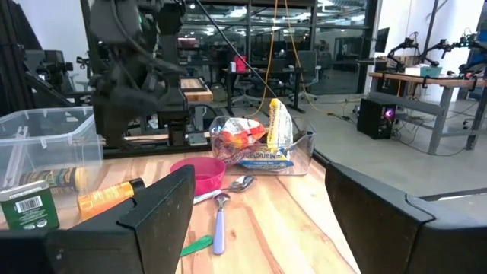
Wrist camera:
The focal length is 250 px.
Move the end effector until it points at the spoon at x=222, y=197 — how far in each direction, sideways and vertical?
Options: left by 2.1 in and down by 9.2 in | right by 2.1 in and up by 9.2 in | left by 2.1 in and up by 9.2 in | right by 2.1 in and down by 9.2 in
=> left by 2.1 in and down by 9.2 in
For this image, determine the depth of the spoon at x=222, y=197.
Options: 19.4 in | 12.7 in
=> 19.4 in
